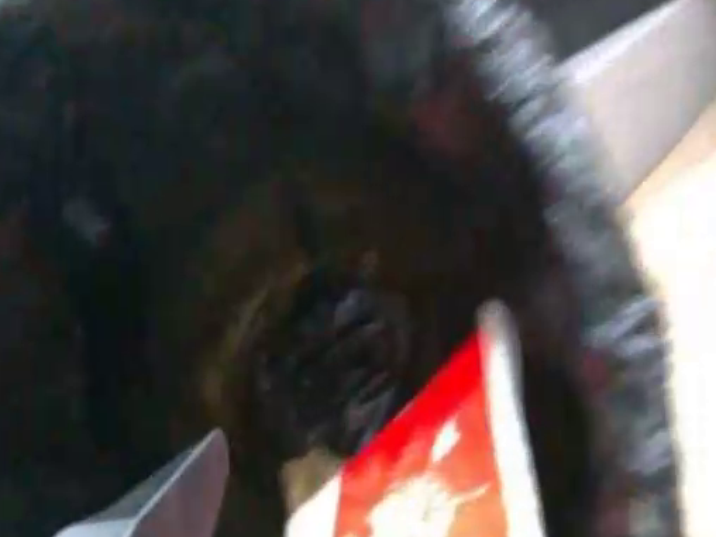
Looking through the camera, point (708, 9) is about one hundred one centimetres away.
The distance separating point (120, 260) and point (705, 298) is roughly sixty-three centimetres.
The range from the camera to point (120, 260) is thirty-one centimetres.
